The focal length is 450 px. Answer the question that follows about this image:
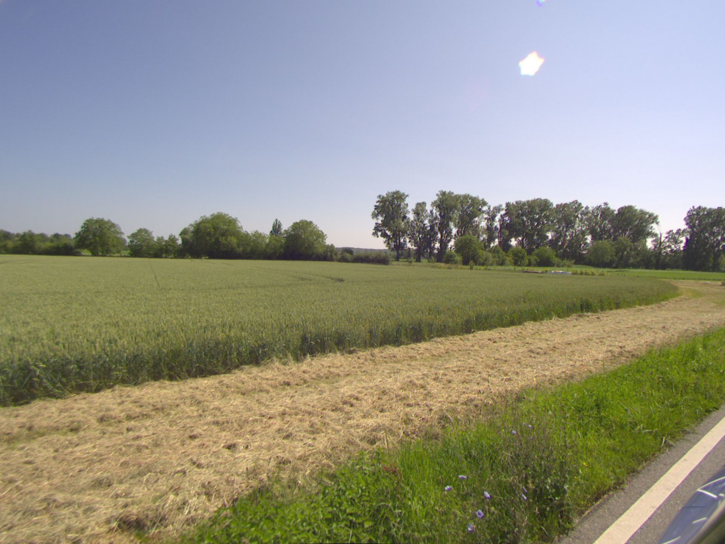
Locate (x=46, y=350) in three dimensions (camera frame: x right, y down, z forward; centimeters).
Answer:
(-447, 107, 625)

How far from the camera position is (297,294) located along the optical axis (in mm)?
17712

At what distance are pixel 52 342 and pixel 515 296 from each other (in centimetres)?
1461

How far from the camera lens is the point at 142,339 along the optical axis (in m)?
7.79

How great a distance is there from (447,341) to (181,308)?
7090mm

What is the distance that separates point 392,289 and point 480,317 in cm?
769

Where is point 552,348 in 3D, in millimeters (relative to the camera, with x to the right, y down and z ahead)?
(4060, 1575, 9770)

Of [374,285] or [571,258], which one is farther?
[571,258]

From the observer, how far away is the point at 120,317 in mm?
9940

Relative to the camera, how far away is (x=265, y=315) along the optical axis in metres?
10.9

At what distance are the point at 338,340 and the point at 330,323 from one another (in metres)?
0.40

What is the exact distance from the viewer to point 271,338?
8461 mm

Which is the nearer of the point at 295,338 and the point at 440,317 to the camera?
the point at 295,338

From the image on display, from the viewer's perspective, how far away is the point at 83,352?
665cm

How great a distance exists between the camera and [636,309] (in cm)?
2012

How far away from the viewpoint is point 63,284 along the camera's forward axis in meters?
20.7

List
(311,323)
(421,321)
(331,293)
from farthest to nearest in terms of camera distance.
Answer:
(331,293) > (421,321) > (311,323)

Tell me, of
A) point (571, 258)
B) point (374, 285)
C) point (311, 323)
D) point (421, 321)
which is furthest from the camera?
point (571, 258)

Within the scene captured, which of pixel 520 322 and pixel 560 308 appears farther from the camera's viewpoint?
pixel 560 308

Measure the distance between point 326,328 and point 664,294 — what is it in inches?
984

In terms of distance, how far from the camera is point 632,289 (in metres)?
25.2

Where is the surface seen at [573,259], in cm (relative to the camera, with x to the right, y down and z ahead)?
(3324, -186, 7190)

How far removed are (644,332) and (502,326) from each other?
11.8ft
